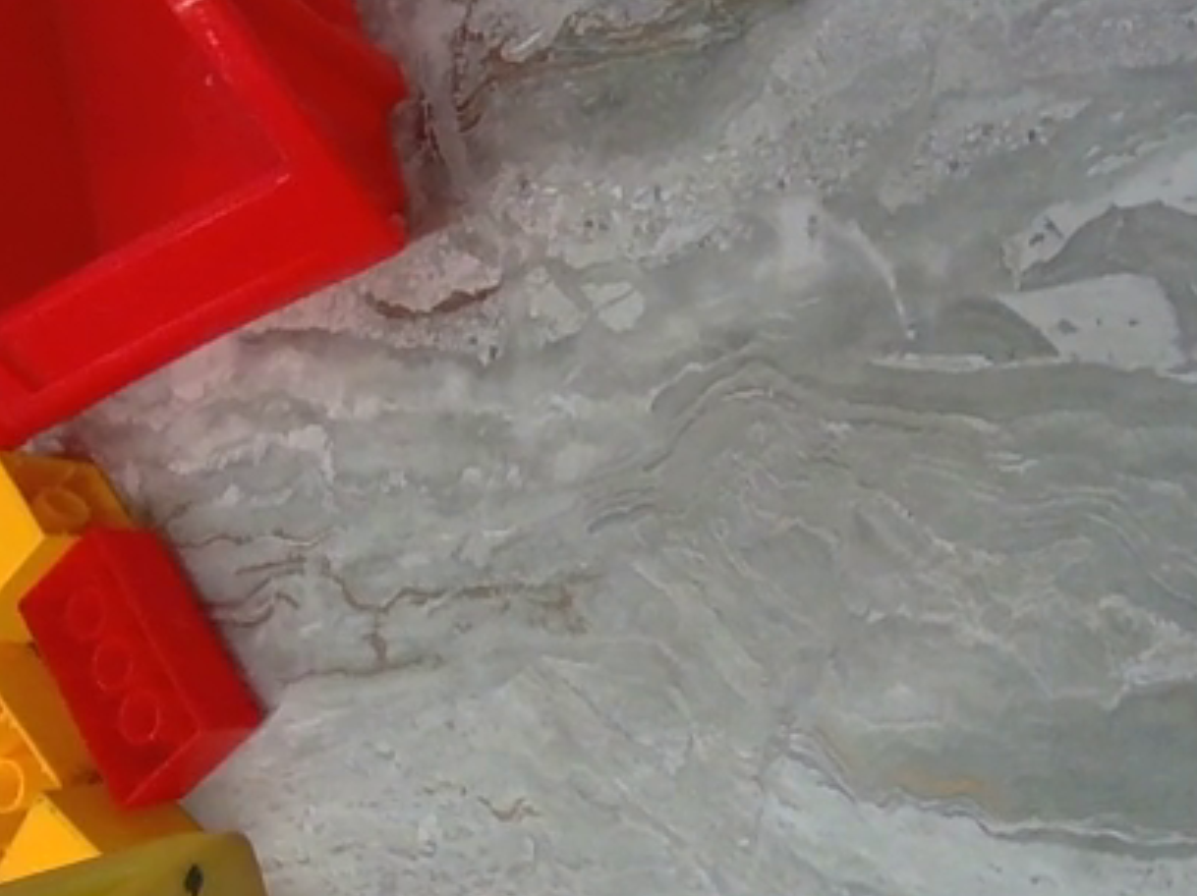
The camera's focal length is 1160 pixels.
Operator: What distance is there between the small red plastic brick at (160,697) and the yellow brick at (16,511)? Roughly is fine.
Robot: 6 cm
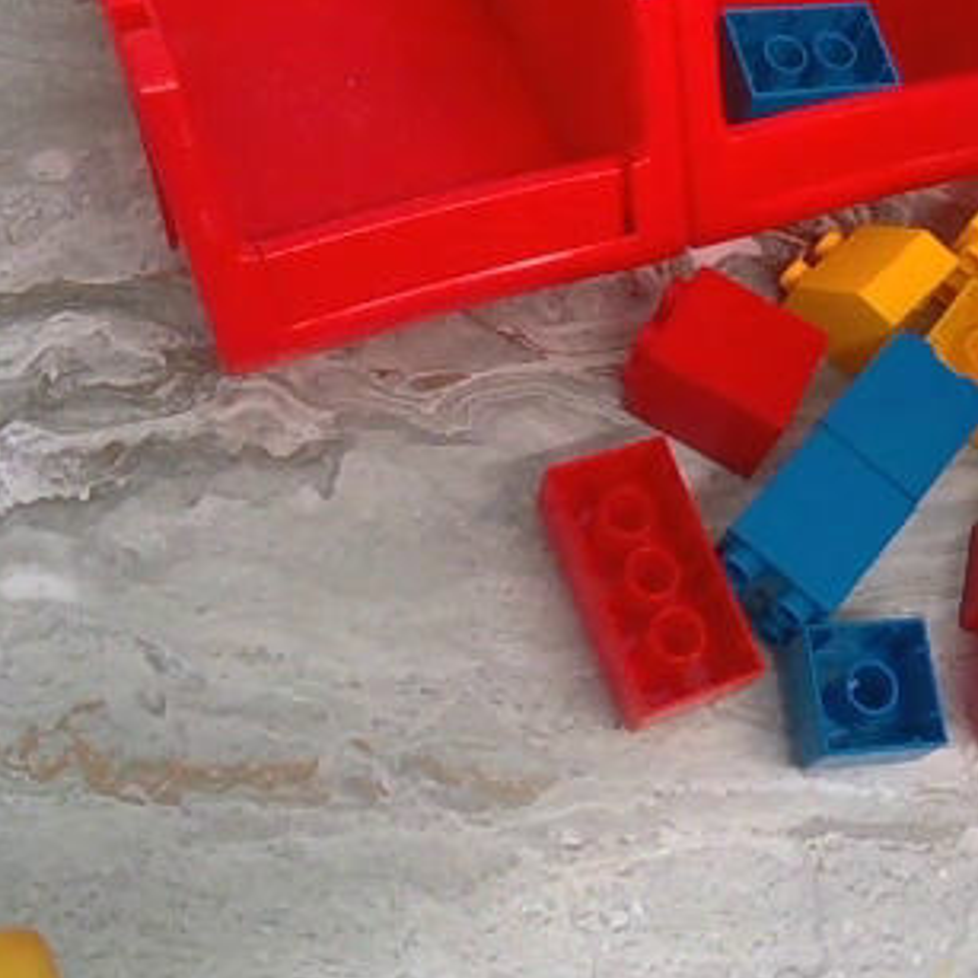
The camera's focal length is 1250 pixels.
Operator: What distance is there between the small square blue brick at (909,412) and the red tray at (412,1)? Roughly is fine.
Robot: 19 cm
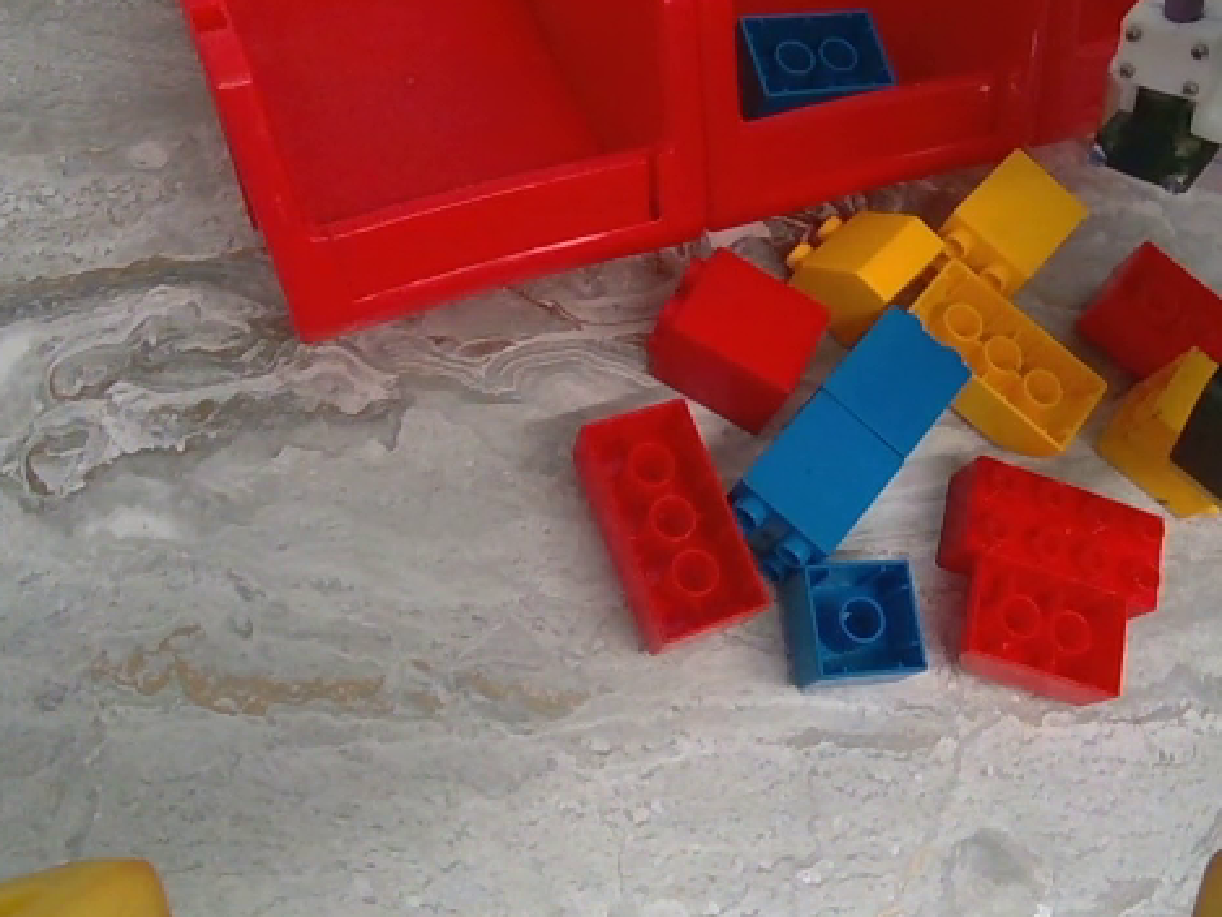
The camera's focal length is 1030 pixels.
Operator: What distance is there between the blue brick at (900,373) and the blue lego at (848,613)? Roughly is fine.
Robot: 7 cm
